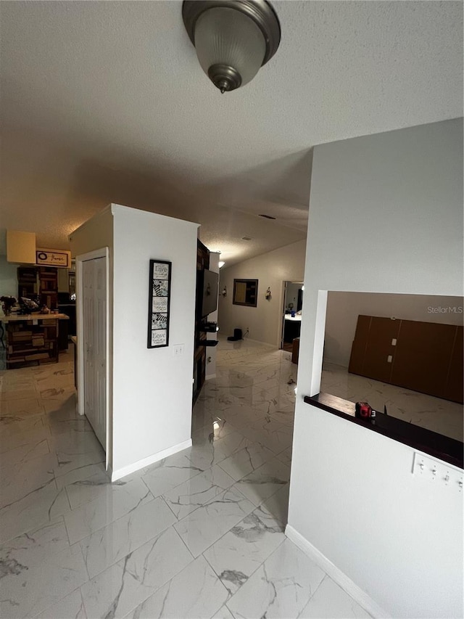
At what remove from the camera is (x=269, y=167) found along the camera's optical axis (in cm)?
198

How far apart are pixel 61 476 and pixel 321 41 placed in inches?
128

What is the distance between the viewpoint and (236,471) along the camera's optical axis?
2361mm

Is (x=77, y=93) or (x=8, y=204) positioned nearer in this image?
(x=77, y=93)

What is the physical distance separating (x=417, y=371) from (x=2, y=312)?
809 centimetres

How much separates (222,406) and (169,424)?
4.00 ft

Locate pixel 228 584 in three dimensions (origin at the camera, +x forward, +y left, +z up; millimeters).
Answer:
(1453, 19, -1576)

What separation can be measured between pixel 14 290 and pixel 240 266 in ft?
19.2

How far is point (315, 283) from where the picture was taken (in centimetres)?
160

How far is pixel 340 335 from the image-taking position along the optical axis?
564cm

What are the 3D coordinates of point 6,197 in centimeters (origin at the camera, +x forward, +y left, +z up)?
(294, 262, 130)

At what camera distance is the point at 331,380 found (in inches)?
187

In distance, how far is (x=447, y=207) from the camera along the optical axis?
45.2 inches

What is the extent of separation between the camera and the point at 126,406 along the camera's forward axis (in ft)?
7.22

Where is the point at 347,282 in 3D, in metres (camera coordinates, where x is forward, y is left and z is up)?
(1.47, -0.67, 0.16)

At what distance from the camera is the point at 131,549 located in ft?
5.32

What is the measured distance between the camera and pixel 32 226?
405 cm

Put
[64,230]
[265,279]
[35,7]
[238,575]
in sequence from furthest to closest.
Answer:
[265,279] → [64,230] → [238,575] → [35,7]

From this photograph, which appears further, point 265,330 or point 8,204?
point 265,330

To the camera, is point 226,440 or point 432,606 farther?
point 226,440

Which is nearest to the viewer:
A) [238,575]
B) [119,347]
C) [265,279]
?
[238,575]

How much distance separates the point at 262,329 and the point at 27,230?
5.79 m

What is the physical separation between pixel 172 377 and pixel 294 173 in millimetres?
2111
